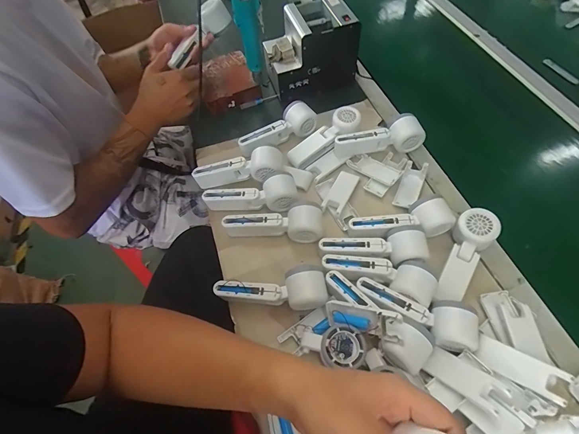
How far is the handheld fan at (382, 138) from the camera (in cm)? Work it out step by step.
Edges: (335, 156), (422, 127)
Actual span ~ 17.7 cm
Span in pixels = sqrt((422 - 335)**2 + (156 - 127)**2) = 92 px
Focal length ~ 310 px
Depth = focal length * actual span / span in pixels = 310 * 17.7 / 92 = 59.6 cm
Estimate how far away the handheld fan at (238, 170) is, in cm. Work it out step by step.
Edges: (198, 184), (283, 156)
Actual span ~ 16.8 cm
Span in pixels = sqrt((283 - 198)**2 + (184 - 156)**2) = 89 px
Depth = focal length * actual span / span in pixels = 310 * 16.8 / 89 = 58.5 cm
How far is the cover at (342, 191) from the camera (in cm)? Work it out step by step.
Edges: (357, 175), (334, 216)
Actual span ~ 8.6 cm
Span in pixels = sqrt((357 - 334)**2 + (216 - 175)**2) = 47 px
Depth = focal length * actual span / span in pixels = 310 * 8.6 / 47 = 56.7 cm
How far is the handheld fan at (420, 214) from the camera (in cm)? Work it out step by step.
Edges: (350, 235), (449, 206)
Actual span ~ 17.1 cm
Span in pixels = sqrt((449 - 350)**2 + (235 - 206)**2) = 103 px
Depth = focal length * actual span / span in pixels = 310 * 17.1 / 103 = 51.5 cm
